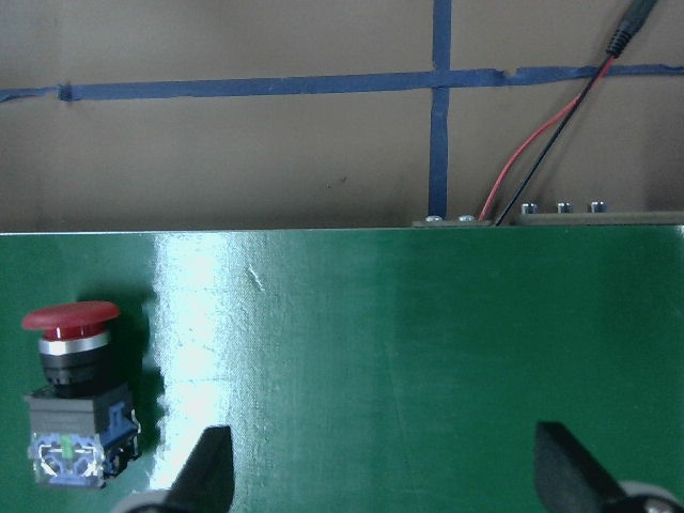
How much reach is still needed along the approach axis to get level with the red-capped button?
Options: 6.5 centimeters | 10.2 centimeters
6.5 centimeters
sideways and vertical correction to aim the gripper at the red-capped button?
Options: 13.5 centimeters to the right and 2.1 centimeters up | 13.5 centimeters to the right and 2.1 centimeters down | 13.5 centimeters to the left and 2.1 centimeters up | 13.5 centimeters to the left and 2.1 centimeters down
13.5 centimeters to the left and 2.1 centimeters up
